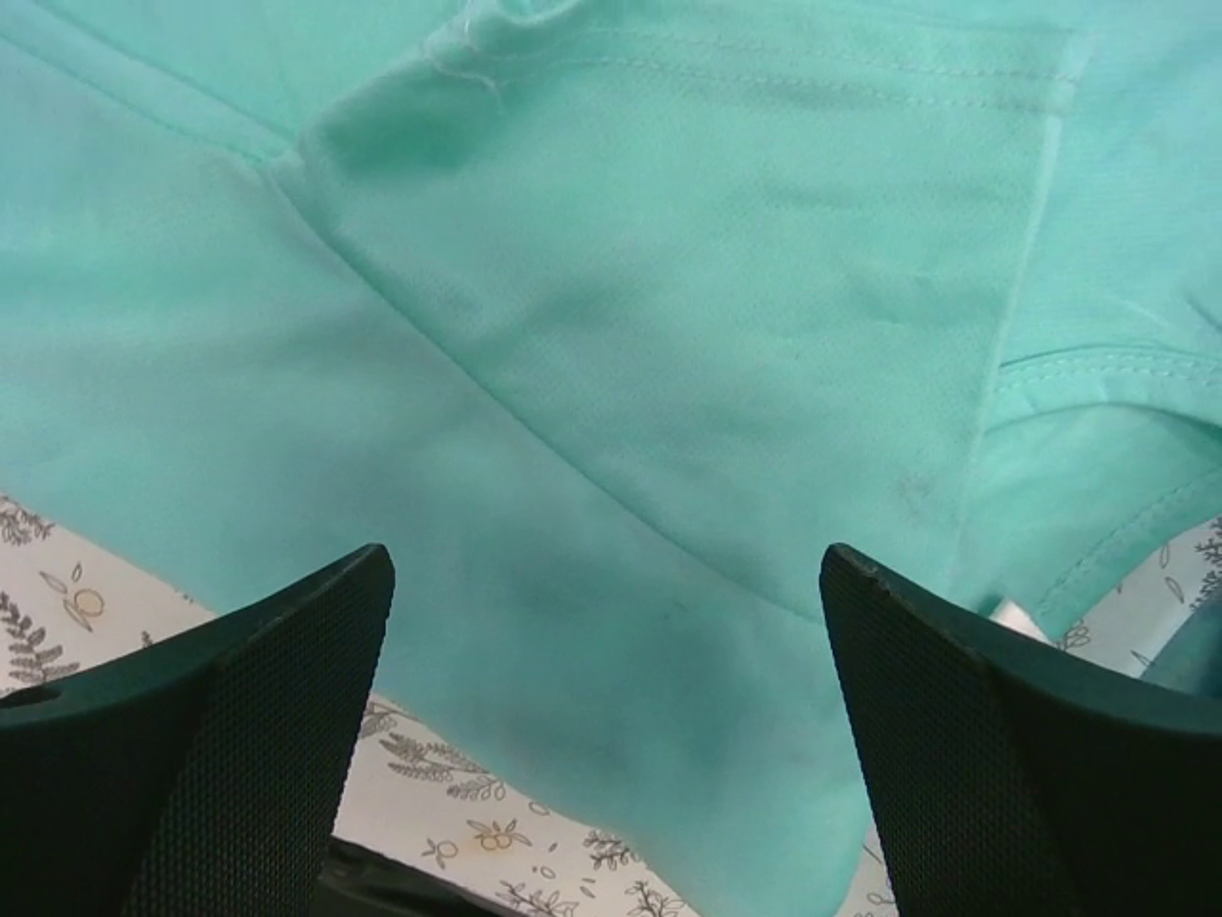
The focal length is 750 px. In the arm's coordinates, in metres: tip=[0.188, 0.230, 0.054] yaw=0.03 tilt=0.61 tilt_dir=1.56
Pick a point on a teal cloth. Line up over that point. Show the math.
Teal cloth: at (604, 306)
Spot straight below the gripper: (602, 500)
Gap right in the image ≈ 0.000 m
Gap up in the image ≈ 0.047 m
Image right, in the arm's axes = (cos(yaw), sin(yaw)) = (cos(0.03), sin(0.03)) = (1.000, 0.030)
Image up, in the arm's axes = (-sin(yaw), cos(yaw)) = (-0.030, 1.000)
Move = gap right · image right + gap up · image up = 0.000 · (1.000, 0.030) + 0.047 · (-0.030, 1.000) = (-0.001, 0.047) m
Target = tip + move = (0.188, 0.230) + (-0.001, 0.047) = (0.187, 0.277) m
Distance to move = √((-0.001)² + 0.047²) = 0.047 m
Lined up before the move (within 0.02 m)? 0.047 ≥ 0.02, so no
